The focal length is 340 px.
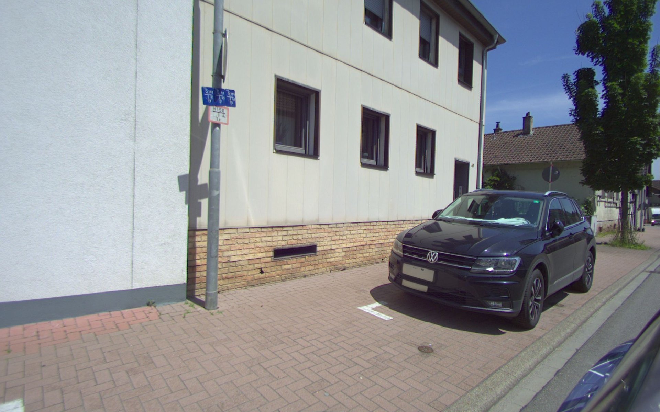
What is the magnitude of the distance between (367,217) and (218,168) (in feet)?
10.8

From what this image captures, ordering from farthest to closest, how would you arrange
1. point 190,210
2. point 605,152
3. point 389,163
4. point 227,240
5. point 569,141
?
point 569,141, point 605,152, point 389,163, point 227,240, point 190,210

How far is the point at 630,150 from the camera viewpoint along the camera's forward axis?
1203 cm

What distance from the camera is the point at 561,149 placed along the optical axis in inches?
752

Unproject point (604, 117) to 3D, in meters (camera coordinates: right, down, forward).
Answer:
(10.40, -3.03, 12.70)

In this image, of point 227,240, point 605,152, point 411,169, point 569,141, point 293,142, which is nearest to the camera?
point 227,240

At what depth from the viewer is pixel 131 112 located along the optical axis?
12.7 feet

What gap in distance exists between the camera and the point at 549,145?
20127mm

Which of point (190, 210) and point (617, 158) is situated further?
point (617, 158)

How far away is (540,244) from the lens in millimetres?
3985

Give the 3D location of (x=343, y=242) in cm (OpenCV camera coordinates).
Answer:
(34, 74, 639)

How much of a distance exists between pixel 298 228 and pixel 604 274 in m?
6.59

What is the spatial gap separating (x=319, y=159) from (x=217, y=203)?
2010mm

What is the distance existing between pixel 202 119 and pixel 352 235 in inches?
138

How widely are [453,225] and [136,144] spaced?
4.07 metres

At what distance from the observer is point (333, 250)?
6.20 metres

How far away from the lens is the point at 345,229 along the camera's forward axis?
253 inches

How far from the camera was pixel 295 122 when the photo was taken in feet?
20.7

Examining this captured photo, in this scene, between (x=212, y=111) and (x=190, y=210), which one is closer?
(x=212, y=111)

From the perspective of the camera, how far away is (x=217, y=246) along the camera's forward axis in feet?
15.1

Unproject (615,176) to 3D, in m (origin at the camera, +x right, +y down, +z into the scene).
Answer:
(10.68, -0.92, 12.58)

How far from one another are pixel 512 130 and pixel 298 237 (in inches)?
935

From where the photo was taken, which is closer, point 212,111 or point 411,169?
point 212,111
